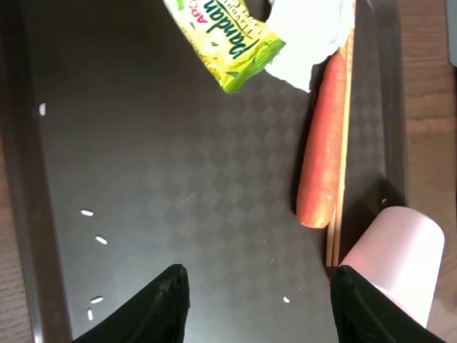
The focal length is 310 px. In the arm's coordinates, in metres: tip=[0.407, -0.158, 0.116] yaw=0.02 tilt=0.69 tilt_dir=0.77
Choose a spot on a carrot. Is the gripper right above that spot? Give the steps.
Carrot: at (320, 176)
Going straight down, the gripper lands at: (164, 223)
Error right in the image: about 0.108 m
Error up in the image: about 0.030 m
Image right, in the arm's axes = (cos(yaw), sin(yaw)) = (cos(0.02), sin(0.02)) = (1.000, 0.020)
Image up, in the arm's axes = (-sin(yaw), cos(yaw)) = (-0.020, 1.000)
Move = error right * image right + error up * image up = 0.108 * (1.000, 0.020) + 0.030 * (-0.020, 1.000) = (0.107, 0.032) m
Goal = tip + move = (0.407, -0.158) + (0.107, 0.032) = (0.514, -0.126) m
Distance to move = sqrt(0.107^2 + 0.032^2) = 0.112 m
Lined up (within 0.02 m)? 0.112 >= 0.02, so no
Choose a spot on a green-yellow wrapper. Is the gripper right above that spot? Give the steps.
Green-yellow wrapper: at (235, 43)
Going straight down, the gripper lands at: (164, 223)
Error right in the image: about 0.043 m
Error up in the image: about 0.119 m
Image right, in the arm's axes = (cos(yaw), sin(yaw)) = (cos(0.02), sin(0.02)) = (1.000, 0.020)
Image up, in the arm's axes = (-sin(yaw), cos(yaw)) = (-0.020, 1.000)
Move = error right * image right + error up * image up = 0.043 * (1.000, 0.020) + 0.119 * (-0.020, 1.000) = (0.041, 0.120) m
Goal = tip + move = (0.407, -0.158) + (0.041, 0.120) = (0.448, -0.038) m
Distance to move = sqrt(0.041^2 + 0.120^2) = 0.127 m
Lined up (within 0.02 m)? 0.127 >= 0.02, so no
